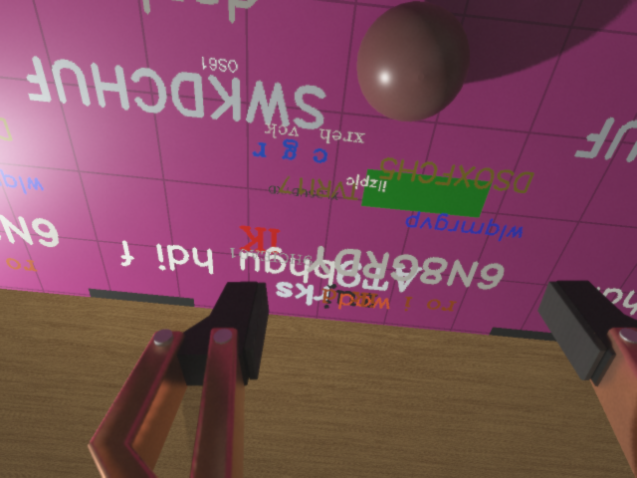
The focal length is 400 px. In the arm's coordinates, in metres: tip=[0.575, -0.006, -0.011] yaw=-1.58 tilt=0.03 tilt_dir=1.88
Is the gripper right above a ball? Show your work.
Ball: pixel (413, 61)
Going straight down, the gripper lands at: (380, 179)
Error right in the picture ≈ 0.002 m
Error up in the picture ≈ 0.060 m
Picture right, in the arm's axes = (cos(yaw), sin(yaw)) = (cos(-1.58), sin(-1.58)) = (-0.009, -1.000)
Picture up, in the arm's axes = (-sin(yaw), cos(yaw)) = (1.000, -0.009)
Move = error right × picture right + error up × picture up = 0.002 × (-0.009, -1.000) + 0.060 × (1.000, -0.009) = (0.060, -0.003) m
Goal = tip + move = (0.575, -0.006) + (0.060, -0.003) = (0.635, -0.009) m
Length of the move = √(0.060² + (-0.003)²) = 0.060 m
Lined up (within 0.02 m)? 0.060 ≥ 0.02, so no
